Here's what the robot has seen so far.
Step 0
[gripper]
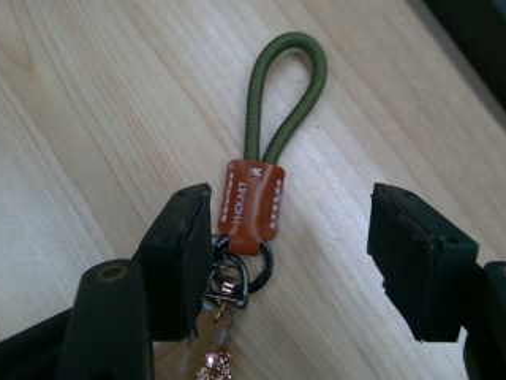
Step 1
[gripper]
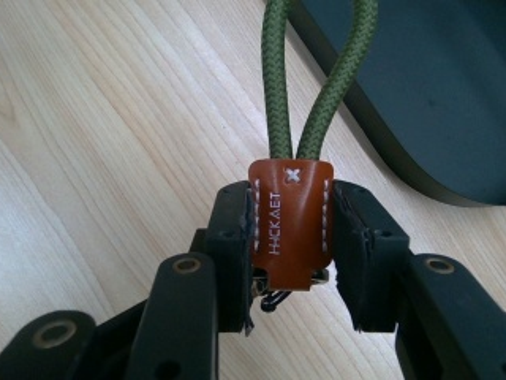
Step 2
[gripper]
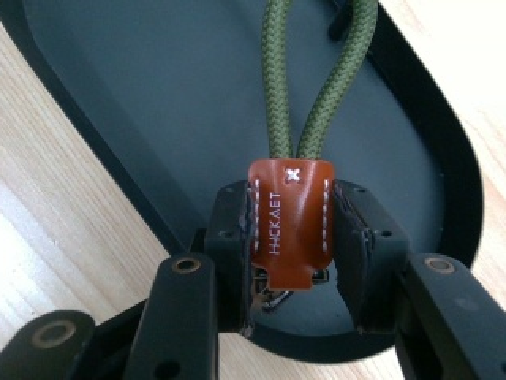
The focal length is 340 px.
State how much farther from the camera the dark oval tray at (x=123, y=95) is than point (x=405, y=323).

about 116 millimeters

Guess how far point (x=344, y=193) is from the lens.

about 93 millimeters

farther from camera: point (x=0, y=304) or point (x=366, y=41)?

point (x=0, y=304)

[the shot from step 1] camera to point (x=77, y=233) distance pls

about 211 millimeters

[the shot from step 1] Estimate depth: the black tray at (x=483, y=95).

about 228 millimeters

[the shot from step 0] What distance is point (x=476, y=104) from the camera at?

about 162 millimeters

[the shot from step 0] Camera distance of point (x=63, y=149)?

about 163 millimeters

